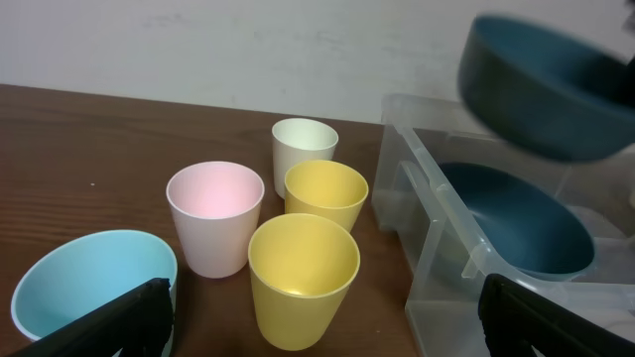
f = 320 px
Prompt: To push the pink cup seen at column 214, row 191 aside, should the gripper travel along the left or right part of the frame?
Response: left

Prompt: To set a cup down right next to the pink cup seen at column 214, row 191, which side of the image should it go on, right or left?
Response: left

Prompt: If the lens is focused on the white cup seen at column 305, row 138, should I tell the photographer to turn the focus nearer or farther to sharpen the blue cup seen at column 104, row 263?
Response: nearer

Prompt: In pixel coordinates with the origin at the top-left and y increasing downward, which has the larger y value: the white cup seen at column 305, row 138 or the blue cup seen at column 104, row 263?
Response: the blue cup

